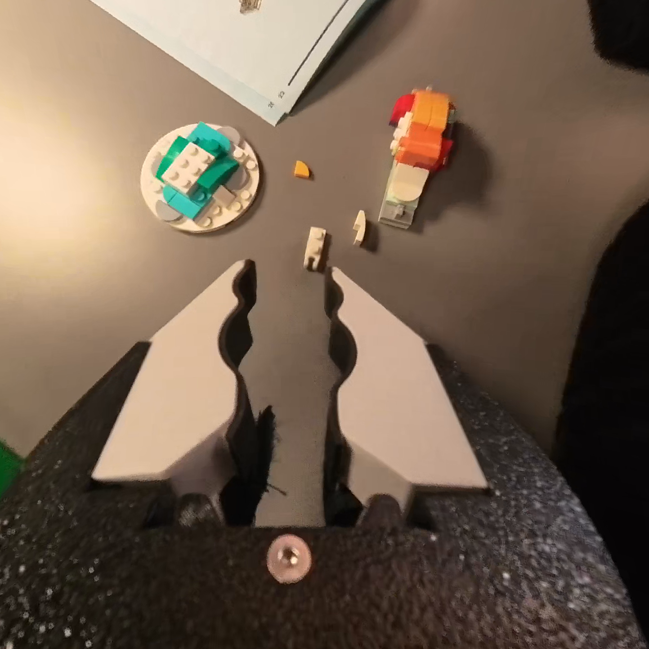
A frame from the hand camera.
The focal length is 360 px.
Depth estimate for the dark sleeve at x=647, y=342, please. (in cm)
17.5 cm
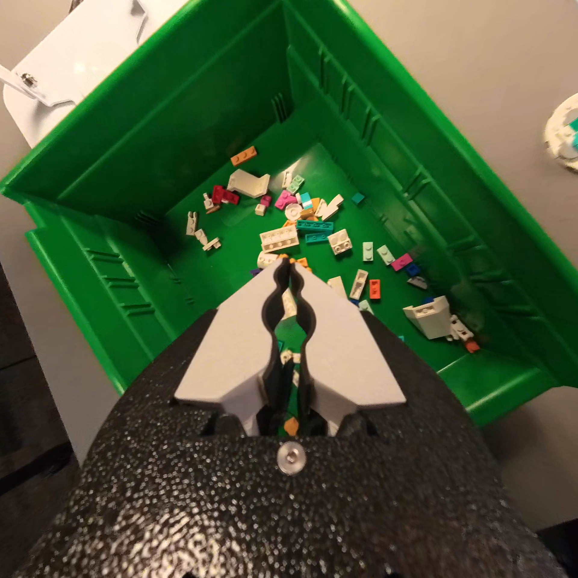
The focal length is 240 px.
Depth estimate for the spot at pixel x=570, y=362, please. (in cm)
12.7 cm
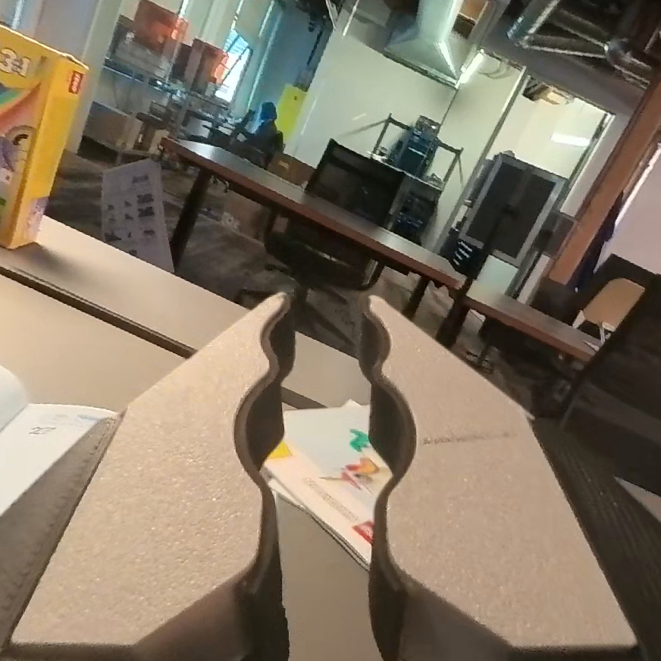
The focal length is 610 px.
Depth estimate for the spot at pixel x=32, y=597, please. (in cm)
6.7 cm
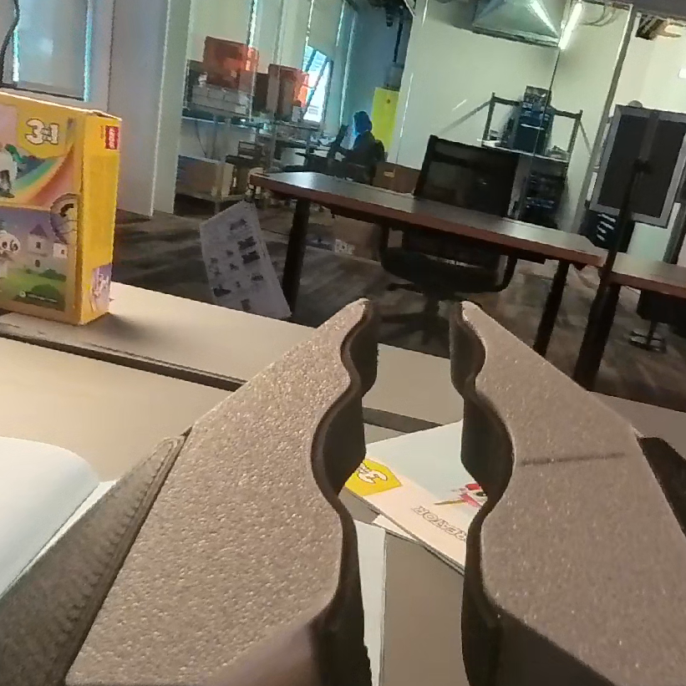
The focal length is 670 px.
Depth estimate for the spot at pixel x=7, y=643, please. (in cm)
7.1 cm
